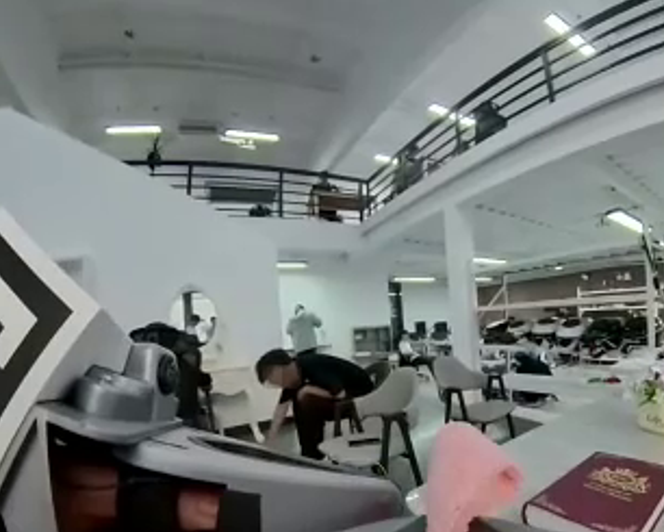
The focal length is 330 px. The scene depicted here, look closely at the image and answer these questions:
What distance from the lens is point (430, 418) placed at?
120.87 inches

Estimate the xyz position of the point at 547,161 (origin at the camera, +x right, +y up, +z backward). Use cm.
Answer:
(178.1, 102.4, -249.3)

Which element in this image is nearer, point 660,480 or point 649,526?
point 649,526

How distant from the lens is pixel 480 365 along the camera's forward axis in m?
3.341

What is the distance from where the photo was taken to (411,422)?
1.409 meters

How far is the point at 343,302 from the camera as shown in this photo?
18.824 ft

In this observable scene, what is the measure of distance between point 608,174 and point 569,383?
2207 millimetres

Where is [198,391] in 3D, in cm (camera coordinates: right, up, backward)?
(-97.3, -81.9, -225.7)

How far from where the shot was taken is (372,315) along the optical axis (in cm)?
586.8

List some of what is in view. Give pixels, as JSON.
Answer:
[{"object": "pink knitted cloth", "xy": [454, 476]}]

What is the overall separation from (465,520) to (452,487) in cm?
1.1

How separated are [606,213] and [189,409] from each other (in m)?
4.641

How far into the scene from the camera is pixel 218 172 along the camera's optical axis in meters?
5.626

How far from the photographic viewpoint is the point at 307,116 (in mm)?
5901

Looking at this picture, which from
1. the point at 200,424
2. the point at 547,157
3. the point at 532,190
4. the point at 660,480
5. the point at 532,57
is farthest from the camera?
the point at 532,190

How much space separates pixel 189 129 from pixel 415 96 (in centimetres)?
383.3

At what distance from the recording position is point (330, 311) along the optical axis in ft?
18.418

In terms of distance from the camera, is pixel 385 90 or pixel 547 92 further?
pixel 385 90
